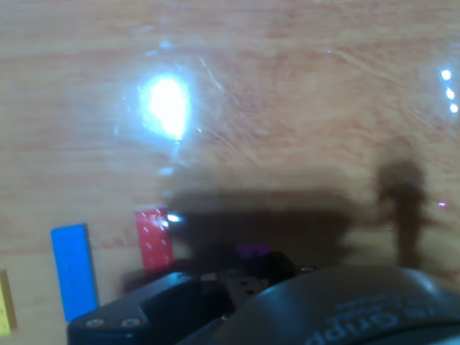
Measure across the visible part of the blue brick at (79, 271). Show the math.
Actual span ≈ 1.8 cm
Endpoints: (58, 275), (93, 269)
Span in pixels = √((93 - 58)² + (275 - 269)²) = 36 px
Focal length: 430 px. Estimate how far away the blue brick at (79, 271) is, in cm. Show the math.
Depth = focal length · actual span / span in pixels = 430 · 1.8 / 36 = 21.5 cm
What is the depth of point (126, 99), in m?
0.224
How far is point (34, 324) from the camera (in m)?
0.228
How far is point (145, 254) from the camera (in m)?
0.220
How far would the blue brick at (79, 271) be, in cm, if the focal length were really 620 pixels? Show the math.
Depth = focal length · actual span / span in pixels = 620 · 1.8 / 36 = 31.0 cm
